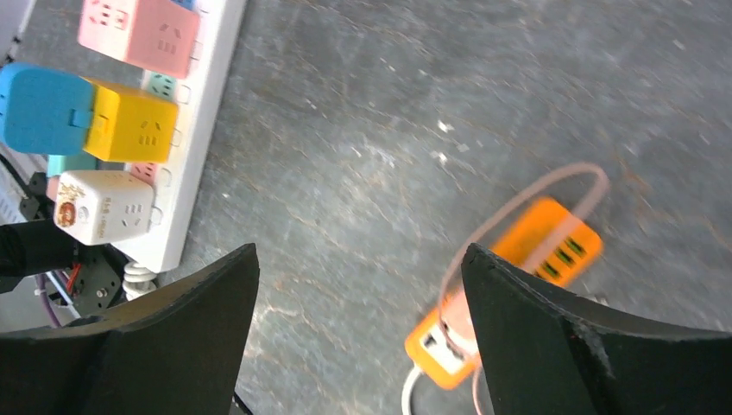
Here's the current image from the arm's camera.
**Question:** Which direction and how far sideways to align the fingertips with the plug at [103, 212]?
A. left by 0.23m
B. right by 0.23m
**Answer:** A.

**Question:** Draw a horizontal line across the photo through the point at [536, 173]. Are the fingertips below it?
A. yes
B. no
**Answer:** A.

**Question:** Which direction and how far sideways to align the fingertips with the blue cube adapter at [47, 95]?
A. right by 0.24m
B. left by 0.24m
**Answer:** B.

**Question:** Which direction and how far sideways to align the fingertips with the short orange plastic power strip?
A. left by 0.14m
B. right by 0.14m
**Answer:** B.

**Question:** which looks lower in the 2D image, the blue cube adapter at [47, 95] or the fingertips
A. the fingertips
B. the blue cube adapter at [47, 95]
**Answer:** A.

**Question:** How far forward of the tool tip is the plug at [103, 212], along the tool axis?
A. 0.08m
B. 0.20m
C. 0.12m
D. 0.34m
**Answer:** C.

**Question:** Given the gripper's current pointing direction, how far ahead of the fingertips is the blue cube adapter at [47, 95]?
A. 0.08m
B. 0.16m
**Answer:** B.

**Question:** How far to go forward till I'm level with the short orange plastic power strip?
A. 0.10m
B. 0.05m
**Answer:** B.

